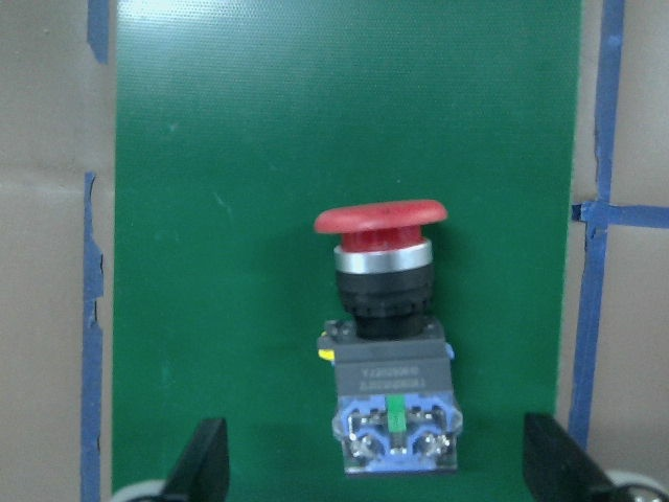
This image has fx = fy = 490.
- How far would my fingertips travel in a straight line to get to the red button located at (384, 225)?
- ~6.8 cm.
